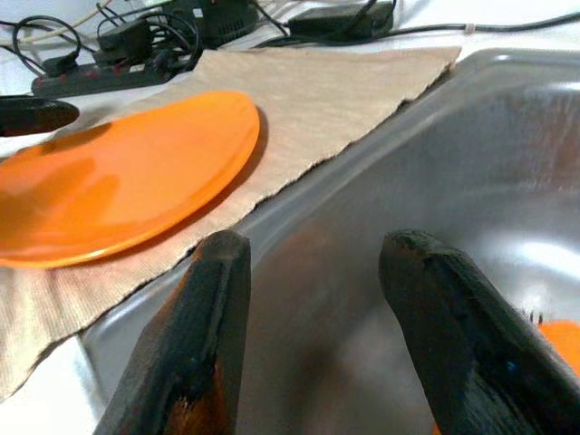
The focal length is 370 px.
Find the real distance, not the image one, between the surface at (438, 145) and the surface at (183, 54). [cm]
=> roughly 42.5 centimetres
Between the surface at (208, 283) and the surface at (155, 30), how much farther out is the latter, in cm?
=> roughly 46.6 centimetres
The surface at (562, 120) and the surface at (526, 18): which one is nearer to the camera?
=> the surface at (562, 120)
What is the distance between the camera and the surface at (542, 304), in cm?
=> roughly 31.4 centimetres
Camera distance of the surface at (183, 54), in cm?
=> roughly 54.1 centimetres
